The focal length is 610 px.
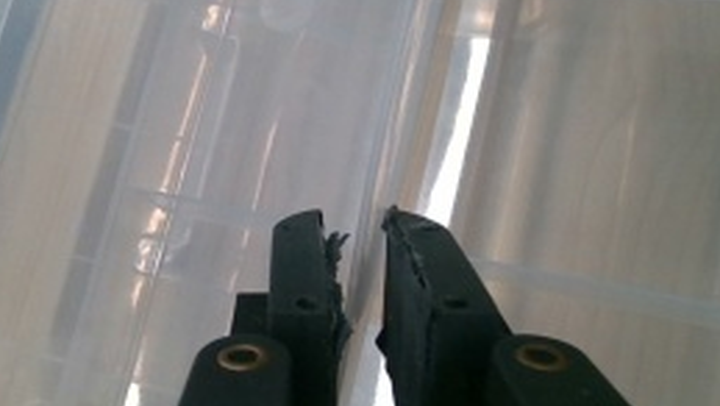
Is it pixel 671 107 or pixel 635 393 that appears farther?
pixel 671 107

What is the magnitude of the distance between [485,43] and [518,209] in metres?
0.084

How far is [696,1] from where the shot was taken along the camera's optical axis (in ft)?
0.926

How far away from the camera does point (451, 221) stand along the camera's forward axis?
0.288 metres

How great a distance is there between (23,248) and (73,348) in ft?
0.232

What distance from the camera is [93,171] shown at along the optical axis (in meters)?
0.335

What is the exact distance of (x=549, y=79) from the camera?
0.293 metres

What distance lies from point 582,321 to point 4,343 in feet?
0.997

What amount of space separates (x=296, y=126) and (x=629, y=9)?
0.535ft

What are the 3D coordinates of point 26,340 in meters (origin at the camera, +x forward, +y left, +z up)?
(0.319, 0.189, -0.078)

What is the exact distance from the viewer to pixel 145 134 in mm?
332

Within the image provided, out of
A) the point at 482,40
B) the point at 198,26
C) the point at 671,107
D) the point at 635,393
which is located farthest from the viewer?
the point at 198,26

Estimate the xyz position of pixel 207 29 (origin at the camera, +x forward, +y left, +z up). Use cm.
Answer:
(33.7, 8.7, 9.8)

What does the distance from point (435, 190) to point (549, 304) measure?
72 millimetres

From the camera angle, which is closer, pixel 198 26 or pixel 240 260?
pixel 240 260

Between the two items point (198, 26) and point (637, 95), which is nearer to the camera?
point (637, 95)

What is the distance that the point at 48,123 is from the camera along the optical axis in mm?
350

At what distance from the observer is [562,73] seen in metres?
0.292

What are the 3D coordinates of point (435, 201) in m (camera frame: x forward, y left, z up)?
(0.292, -0.034, 0.000)

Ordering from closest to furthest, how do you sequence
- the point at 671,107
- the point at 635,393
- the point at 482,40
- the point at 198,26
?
the point at 635,393, the point at 671,107, the point at 482,40, the point at 198,26

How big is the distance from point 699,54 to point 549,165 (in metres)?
0.078

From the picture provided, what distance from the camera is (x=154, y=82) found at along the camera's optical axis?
1.111 ft

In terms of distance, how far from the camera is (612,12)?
0.294m
